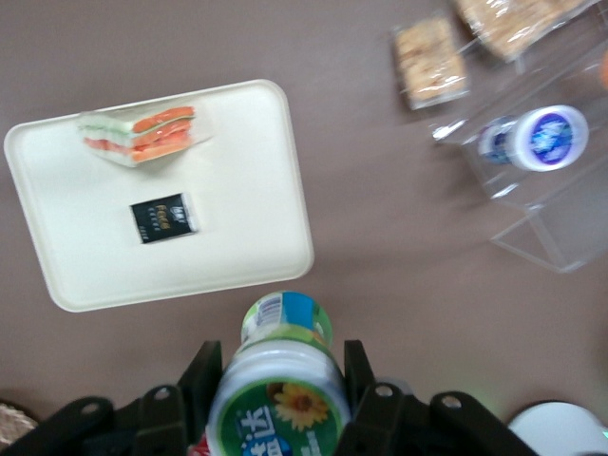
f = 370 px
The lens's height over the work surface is fifty centimetres.
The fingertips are thirty-five centimetres off the work surface.
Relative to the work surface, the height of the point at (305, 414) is thirty-eight centimetres.
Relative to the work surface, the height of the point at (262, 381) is thirty-eight centimetres.
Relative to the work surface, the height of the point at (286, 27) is zero centimetres.
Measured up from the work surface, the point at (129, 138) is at ten centimetres.
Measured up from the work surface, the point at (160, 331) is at zero centimetres.
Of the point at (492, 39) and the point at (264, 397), the point at (264, 397) is higher.
